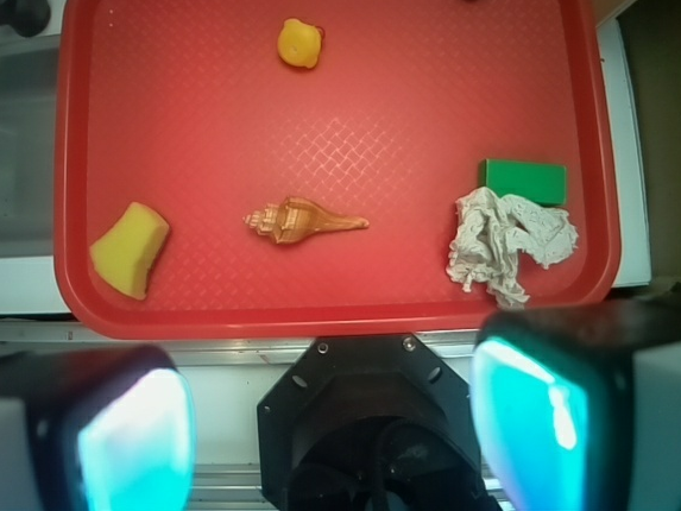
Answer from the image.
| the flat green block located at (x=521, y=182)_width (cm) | 2.7 |
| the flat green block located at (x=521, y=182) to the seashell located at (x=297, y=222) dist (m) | 0.165 |
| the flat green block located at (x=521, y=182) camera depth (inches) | 11.1 |
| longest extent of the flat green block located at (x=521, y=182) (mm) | 66 |
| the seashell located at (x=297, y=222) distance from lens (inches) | 10.6 |
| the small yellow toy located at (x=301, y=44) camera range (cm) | 28.4 |
